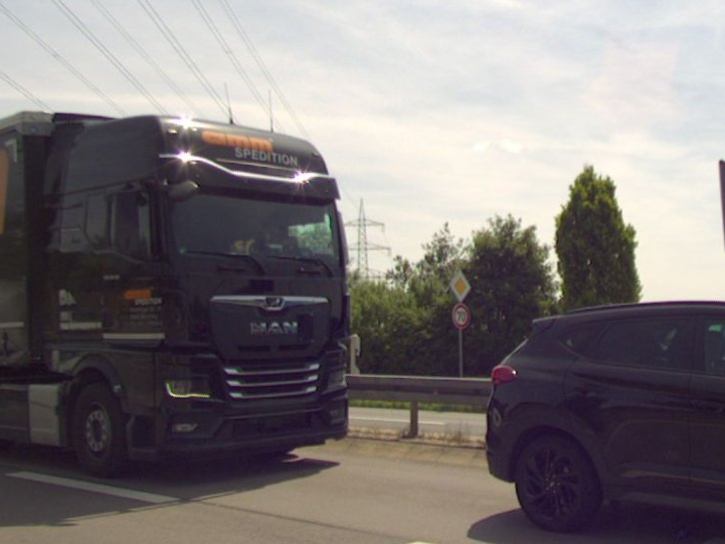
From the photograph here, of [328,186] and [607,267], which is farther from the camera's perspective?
[607,267]

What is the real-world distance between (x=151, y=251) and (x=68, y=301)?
1060 millimetres

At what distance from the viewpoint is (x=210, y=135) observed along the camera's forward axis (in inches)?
415

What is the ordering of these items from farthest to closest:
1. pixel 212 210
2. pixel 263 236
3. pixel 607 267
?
pixel 607 267 > pixel 212 210 > pixel 263 236

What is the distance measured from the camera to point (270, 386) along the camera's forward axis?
10483mm

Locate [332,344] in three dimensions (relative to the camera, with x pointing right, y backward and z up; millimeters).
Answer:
(-308, -10992, -778)

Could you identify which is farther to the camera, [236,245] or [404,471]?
[236,245]

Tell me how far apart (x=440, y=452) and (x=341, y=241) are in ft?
8.48

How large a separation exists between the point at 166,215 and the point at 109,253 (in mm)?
1870

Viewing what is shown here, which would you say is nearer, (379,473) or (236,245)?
(379,473)

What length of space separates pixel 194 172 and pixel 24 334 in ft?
11.5

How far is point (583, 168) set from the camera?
30954 mm

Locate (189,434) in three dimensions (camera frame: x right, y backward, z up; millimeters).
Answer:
(-1679, -9900, -1550)

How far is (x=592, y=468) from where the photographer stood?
22.6 feet

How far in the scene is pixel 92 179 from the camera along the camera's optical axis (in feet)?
34.8

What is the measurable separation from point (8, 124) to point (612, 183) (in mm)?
22272

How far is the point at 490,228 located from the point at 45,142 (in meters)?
43.4

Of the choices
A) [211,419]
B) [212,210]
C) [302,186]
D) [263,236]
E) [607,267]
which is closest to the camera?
[211,419]

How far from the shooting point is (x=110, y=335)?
10.4 m

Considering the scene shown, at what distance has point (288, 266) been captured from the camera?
10.7 m

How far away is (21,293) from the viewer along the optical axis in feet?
38.9

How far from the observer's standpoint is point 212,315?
1000 centimetres

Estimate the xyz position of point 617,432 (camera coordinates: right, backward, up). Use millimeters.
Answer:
(1771, -6710, -1077)
